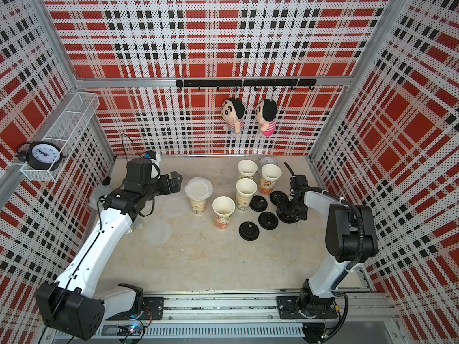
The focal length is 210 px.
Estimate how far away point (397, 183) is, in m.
0.728
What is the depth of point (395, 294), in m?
0.742
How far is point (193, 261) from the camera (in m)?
0.865
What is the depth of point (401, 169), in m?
0.711
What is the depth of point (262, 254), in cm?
87.8
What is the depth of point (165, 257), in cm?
87.5
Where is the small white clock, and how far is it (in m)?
(265, 161), 1.155 m
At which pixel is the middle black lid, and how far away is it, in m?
(268, 221), 0.954 m
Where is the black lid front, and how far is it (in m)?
(249, 231), 0.924 m
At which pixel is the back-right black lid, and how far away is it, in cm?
(277, 198), 102.9 cm
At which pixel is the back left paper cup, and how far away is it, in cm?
(246, 168), 99.0 cm
